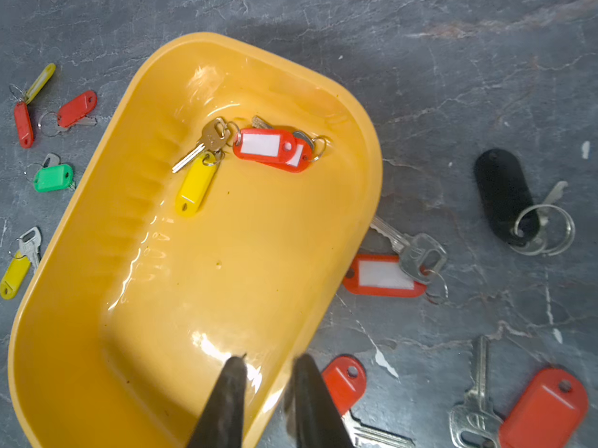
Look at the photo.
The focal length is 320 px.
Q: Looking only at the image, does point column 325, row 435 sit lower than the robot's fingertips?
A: Yes.
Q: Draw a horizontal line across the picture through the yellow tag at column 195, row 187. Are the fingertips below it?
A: Yes.
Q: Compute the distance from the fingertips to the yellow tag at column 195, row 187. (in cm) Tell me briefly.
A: It's 16.2 centimetres.
